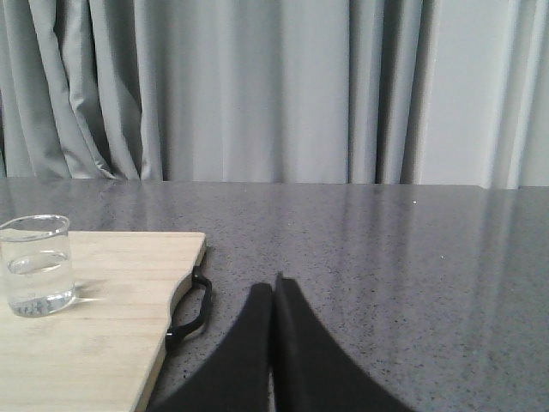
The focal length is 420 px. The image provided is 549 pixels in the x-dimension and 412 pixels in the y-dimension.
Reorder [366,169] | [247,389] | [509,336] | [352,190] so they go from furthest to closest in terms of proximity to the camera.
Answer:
[366,169] > [352,190] > [509,336] > [247,389]

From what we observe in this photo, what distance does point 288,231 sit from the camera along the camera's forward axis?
52.7 centimetres

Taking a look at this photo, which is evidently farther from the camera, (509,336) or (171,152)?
(171,152)

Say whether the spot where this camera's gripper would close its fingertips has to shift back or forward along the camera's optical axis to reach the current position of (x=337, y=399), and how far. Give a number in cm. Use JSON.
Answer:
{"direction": "back", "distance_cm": 5.3}

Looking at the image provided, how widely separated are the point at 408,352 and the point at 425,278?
127 mm

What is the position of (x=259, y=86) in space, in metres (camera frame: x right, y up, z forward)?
(-0.032, 0.196, 0.747)

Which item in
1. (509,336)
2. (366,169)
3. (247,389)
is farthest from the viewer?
(366,169)

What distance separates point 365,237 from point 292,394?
45.4 centimetres

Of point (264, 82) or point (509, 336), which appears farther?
point (264, 82)

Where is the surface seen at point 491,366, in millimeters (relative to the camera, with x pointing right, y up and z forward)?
(143, -113, 283)

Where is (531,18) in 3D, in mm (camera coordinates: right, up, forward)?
(417, 292, 694)

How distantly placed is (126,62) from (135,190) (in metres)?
0.225

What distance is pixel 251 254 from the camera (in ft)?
1.498

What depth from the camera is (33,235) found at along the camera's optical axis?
30.1 cm

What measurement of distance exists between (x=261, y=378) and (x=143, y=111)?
28.98 inches

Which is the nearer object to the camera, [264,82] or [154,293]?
[154,293]

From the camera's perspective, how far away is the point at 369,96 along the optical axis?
746 mm

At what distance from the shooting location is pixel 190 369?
27.5 cm

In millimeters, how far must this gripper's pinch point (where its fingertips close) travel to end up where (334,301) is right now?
255

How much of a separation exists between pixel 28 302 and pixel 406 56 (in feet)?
2.205

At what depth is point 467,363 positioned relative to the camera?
285 mm

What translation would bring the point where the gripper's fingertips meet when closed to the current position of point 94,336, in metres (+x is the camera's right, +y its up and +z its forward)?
(-0.121, -0.060, 0.162)

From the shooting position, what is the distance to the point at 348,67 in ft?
2.409

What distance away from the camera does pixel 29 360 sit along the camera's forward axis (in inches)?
9.99

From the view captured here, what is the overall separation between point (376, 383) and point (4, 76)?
0.848 m

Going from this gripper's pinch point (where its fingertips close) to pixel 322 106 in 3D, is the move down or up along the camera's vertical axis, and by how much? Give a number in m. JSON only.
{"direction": "up", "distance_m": 0.193}

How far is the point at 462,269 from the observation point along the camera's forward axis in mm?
428
